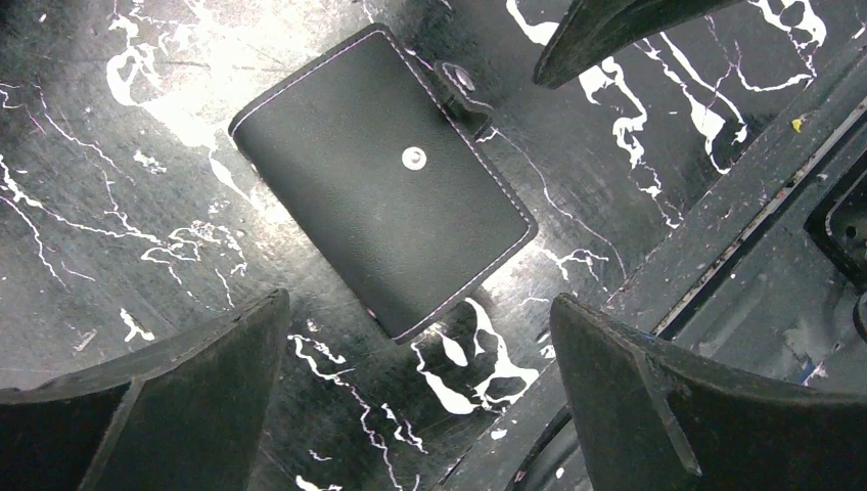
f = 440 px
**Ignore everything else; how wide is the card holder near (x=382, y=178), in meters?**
Best guess: 0.072 meters.

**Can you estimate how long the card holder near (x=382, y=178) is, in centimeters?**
Approximately 10.4 centimeters.

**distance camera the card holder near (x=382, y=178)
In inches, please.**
Around 6.5 inches.

